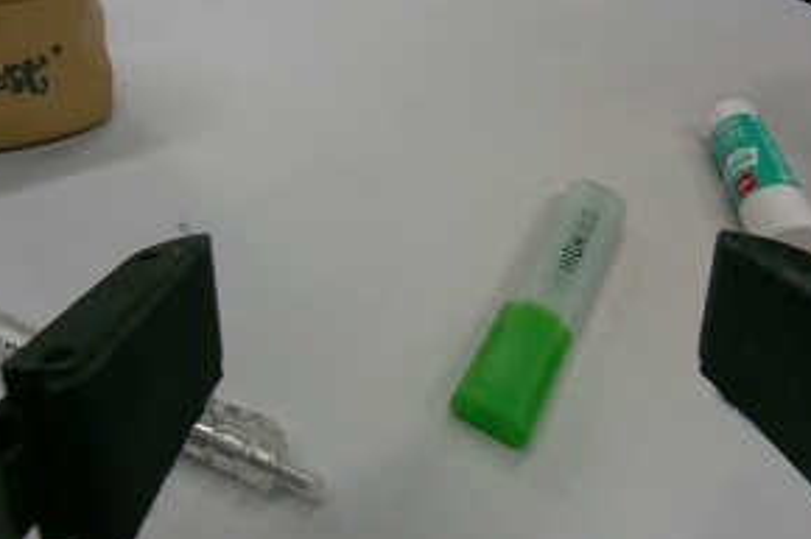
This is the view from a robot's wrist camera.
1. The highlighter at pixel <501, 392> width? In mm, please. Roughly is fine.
22 millimetres
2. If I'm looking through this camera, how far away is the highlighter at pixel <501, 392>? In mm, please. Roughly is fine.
165 millimetres
